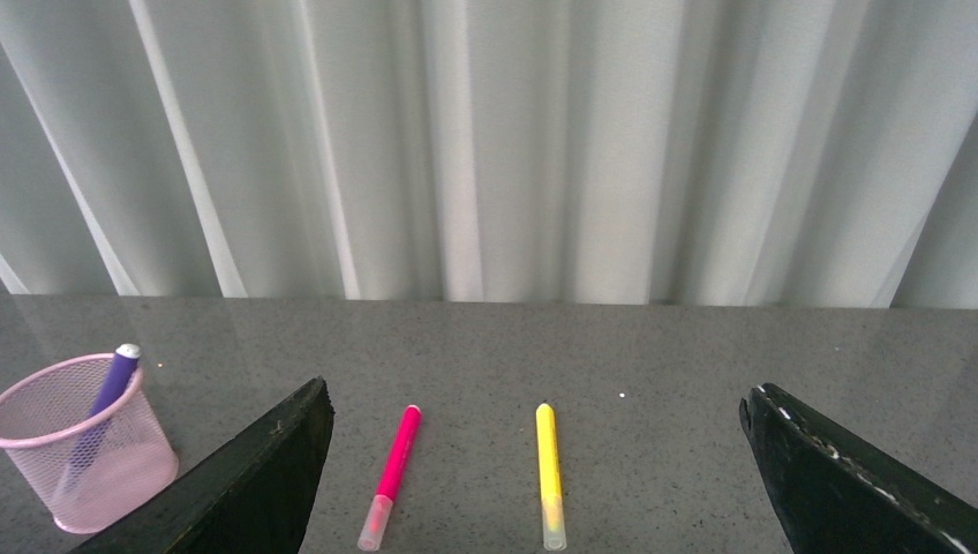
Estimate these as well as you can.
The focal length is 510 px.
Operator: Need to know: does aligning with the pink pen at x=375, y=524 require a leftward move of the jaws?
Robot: Yes.
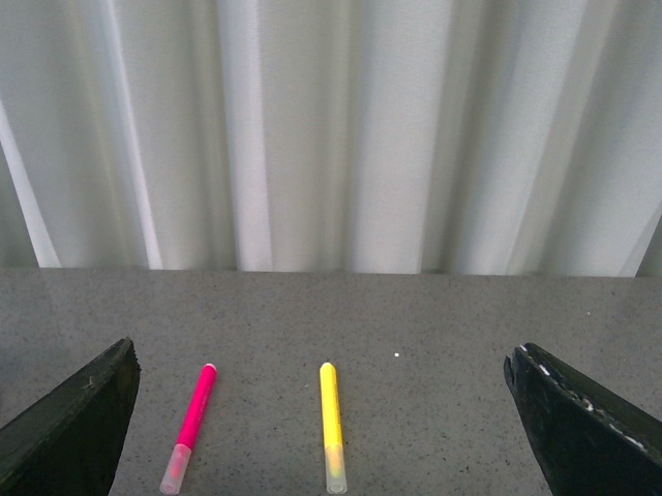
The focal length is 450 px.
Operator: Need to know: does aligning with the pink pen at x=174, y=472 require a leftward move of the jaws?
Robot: Yes.
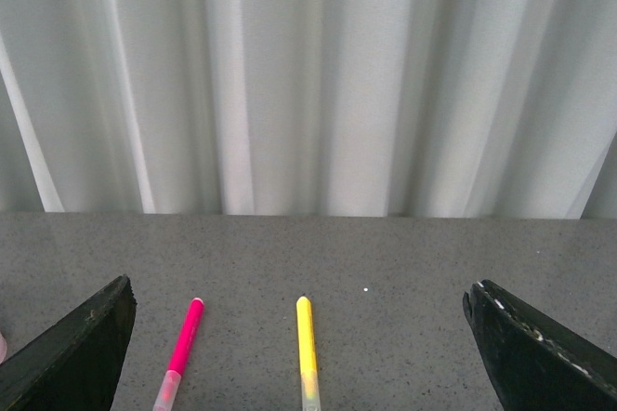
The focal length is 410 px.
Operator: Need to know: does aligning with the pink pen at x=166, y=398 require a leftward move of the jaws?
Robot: Yes.
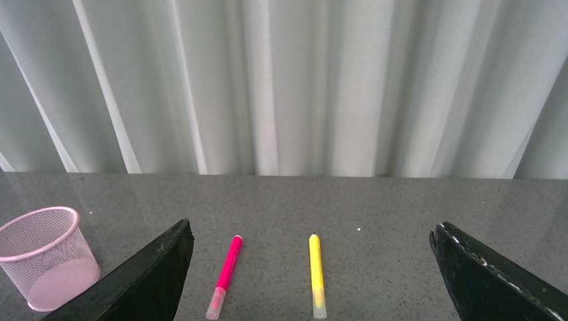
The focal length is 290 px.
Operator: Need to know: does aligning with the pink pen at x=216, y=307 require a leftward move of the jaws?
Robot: Yes.
